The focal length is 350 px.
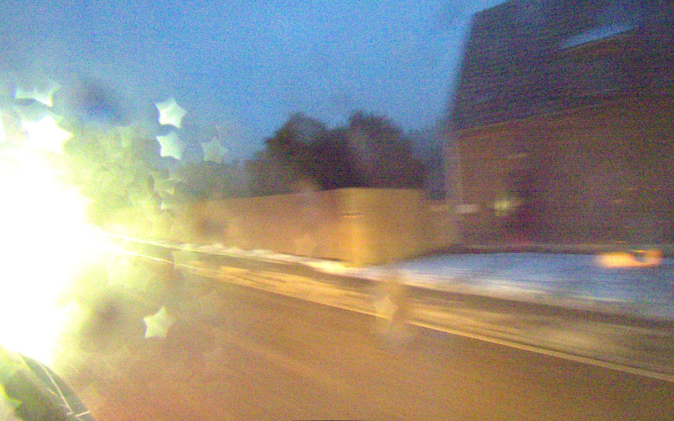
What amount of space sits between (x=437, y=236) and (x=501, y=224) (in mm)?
2088

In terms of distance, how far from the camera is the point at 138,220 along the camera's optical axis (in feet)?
65.3

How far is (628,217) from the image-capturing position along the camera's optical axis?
9420 millimetres

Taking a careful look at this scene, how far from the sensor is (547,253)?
10293 mm

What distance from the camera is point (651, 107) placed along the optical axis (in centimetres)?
906

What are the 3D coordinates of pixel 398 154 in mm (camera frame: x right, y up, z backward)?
(3993, 3180, -21085)

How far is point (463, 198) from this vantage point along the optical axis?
39.3 ft

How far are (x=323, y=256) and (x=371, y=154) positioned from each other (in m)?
11.3

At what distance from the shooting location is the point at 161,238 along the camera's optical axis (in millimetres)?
17417

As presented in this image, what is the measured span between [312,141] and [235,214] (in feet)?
19.3

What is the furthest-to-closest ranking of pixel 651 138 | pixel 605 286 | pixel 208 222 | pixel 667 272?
pixel 208 222
pixel 651 138
pixel 667 272
pixel 605 286

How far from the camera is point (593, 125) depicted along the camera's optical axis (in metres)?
9.79

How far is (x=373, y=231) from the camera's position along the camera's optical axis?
9.21m

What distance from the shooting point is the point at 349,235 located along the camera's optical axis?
8.61m

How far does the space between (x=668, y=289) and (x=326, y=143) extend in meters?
13.7

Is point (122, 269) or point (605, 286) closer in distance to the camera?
point (605, 286)

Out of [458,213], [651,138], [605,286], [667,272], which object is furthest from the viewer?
[458,213]

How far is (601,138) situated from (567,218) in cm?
230

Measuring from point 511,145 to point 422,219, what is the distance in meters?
3.70

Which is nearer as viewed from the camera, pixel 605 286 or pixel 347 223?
pixel 605 286

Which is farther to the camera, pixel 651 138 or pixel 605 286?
pixel 651 138

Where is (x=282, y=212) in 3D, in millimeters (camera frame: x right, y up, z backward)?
(-1466, -81, -10337)

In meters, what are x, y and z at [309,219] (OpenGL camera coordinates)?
(-0.59, -0.25, -9.43)
